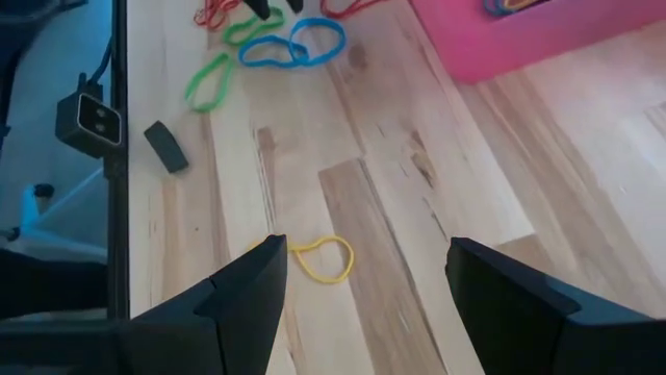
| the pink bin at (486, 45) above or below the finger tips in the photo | Above. |
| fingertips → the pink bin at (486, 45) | 250 millimetres. |
